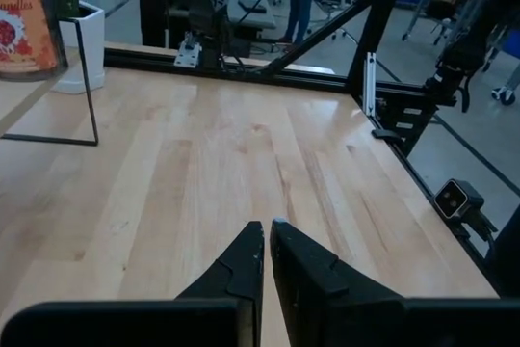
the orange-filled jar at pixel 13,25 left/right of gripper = left
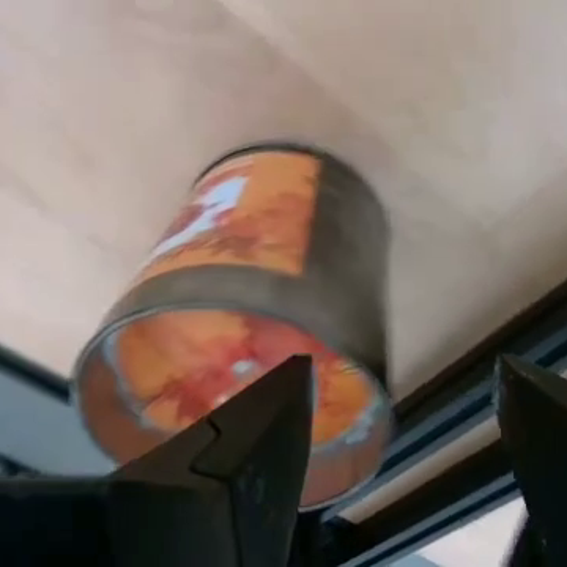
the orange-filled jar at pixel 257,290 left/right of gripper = left
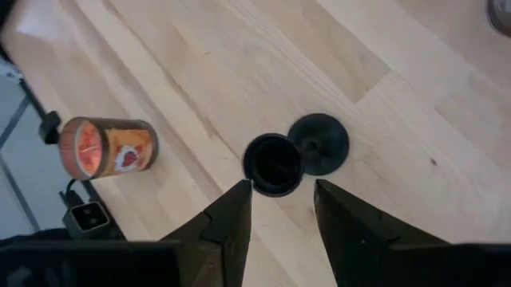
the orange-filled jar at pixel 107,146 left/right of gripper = left
